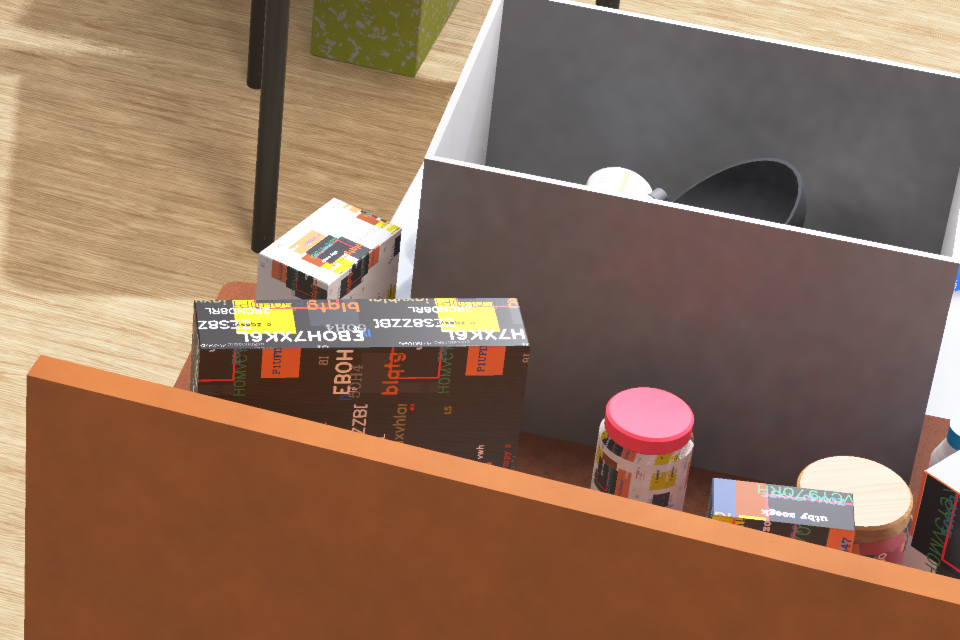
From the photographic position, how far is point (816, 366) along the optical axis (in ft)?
7.02

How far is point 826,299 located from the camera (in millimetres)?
2107

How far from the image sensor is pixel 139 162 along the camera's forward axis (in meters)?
3.76

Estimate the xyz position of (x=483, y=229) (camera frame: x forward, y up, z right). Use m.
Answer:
(2.135, 0.064, 0.002)

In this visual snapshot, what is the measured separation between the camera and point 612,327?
2.16 m

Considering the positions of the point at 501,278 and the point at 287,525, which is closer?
the point at 287,525

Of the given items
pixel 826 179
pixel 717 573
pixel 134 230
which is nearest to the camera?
pixel 717 573

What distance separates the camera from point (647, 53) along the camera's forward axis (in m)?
2.32

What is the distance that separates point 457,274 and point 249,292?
0.24 meters

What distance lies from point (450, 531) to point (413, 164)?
7.324ft

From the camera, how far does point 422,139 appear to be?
386.8 centimetres

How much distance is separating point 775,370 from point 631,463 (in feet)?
0.53

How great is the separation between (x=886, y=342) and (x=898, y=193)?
0.26 metres

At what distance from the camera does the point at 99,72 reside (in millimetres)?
3927

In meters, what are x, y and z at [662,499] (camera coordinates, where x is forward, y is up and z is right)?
(2.069, -0.124, 0.126)

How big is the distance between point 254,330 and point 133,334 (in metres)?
1.67

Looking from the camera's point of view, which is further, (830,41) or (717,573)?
(830,41)

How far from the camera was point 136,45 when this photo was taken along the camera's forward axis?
399.1cm

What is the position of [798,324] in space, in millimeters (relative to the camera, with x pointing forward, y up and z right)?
(2124, -3, 226)

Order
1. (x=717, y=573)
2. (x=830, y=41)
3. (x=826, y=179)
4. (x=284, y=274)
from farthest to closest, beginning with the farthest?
(x=830, y=41) > (x=826, y=179) > (x=284, y=274) > (x=717, y=573)

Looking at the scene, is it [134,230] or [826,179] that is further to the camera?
[134,230]

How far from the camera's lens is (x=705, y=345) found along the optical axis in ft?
7.06

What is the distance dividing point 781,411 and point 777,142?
0.877 ft
